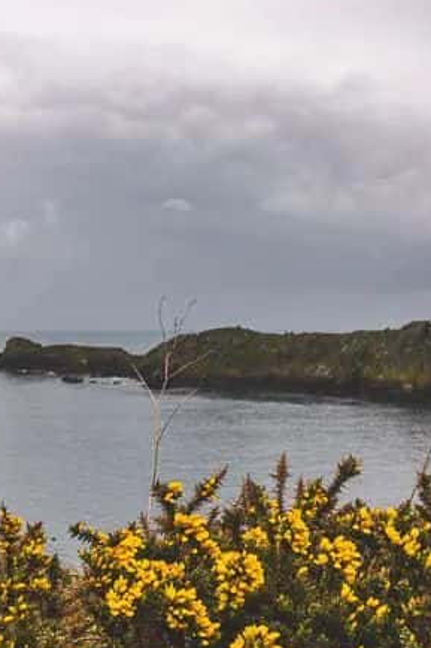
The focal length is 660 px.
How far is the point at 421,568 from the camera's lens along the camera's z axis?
347cm

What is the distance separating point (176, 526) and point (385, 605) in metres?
1.19

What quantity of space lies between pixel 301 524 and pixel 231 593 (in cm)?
100

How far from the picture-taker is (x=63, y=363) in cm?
6063

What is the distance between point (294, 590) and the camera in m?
3.19

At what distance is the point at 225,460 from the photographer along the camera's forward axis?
71.5 feet

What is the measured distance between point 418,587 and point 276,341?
50181 millimetres

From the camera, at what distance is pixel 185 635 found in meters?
2.90

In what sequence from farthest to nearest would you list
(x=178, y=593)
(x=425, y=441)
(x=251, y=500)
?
1. (x=425, y=441)
2. (x=251, y=500)
3. (x=178, y=593)

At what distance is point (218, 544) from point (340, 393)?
41884 mm

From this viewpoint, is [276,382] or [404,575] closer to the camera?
[404,575]

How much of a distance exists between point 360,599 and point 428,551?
0.59 m

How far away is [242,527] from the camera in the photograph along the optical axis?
4.67m

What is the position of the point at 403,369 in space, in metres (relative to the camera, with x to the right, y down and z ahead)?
(12.14, 3.09, 43.99)

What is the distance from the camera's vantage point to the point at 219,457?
22323mm

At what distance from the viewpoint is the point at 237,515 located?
14.6 ft

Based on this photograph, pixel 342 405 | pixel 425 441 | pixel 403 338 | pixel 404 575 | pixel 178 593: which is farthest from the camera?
pixel 403 338

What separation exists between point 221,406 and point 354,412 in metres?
7.74

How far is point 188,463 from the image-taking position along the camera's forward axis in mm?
21271

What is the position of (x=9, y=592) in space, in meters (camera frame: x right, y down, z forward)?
(-1.07, 1.40, 3.27)

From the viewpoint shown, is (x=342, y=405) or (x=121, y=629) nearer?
(x=121, y=629)

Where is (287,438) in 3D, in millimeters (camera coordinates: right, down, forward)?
(2922, 4731, 27128)

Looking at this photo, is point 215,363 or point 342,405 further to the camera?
point 215,363
